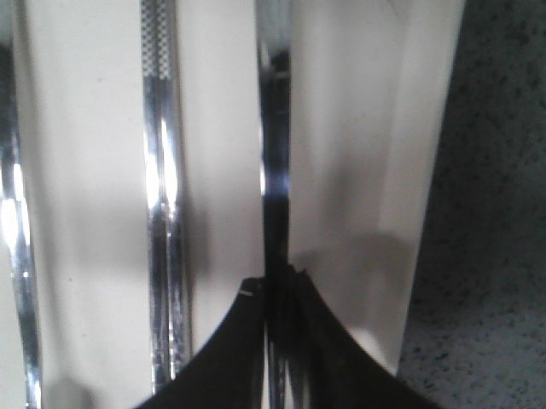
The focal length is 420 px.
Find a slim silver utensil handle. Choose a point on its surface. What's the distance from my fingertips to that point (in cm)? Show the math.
Where the fingertips would meet: pixel (281, 309), depth ~ 11.7 cm
Slim silver utensil handle: pixel (169, 314), depth ~ 13.8 cm
Forward = object depth - fingertip depth = 13.8 - 11.7 = 2.1 cm
Right of the fingertips ~ -3.6 cm
Down from the fingertips ~ 0.7 cm
Total distance = sqrt(forward**2 + right**2 + down**2) = sqrt(2.1**2 + (-3.6)**2 + 0.7**2) = 4.2 cm
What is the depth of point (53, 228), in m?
0.13
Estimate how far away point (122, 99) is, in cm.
11.9
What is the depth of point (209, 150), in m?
0.12
